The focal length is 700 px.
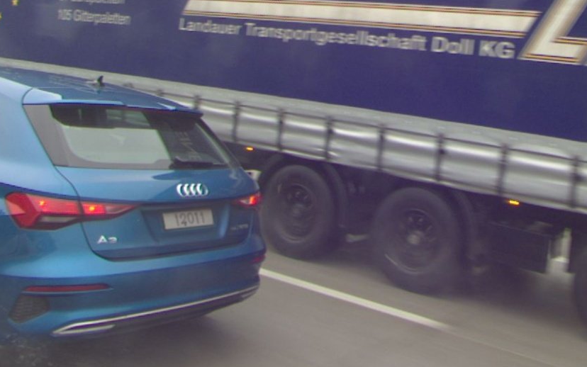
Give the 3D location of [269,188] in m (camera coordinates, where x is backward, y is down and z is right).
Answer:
(-3.02, 0.02, -0.10)

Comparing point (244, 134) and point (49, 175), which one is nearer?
point (244, 134)

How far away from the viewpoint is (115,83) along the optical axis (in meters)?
8.33

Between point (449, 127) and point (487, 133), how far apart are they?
13.4 inches

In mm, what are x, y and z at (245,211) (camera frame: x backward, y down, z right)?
(-2588, 94, -168)

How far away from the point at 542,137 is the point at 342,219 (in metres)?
3.03

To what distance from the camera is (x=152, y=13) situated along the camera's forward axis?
8.01 metres

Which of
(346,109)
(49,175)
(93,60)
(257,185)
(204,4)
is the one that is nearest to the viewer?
(257,185)

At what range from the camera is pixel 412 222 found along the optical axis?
3.16 meters

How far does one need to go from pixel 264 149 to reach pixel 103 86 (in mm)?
6040

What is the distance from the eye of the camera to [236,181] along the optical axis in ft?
8.81

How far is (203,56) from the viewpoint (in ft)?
24.3

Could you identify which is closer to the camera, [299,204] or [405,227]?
[299,204]

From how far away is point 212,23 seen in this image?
24.3 ft

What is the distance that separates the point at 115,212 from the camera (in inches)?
113

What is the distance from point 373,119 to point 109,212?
3597 millimetres

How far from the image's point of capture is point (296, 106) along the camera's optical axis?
6656 millimetres

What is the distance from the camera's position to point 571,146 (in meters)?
5.03

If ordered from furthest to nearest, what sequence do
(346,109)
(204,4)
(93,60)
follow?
(93,60), (204,4), (346,109)

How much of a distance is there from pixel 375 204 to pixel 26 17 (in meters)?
7.68

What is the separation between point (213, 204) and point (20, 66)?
7.73m

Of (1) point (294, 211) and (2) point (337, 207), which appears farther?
(2) point (337, 207)

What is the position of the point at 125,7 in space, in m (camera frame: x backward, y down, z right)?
(-8.19, -1.95, -1.91)
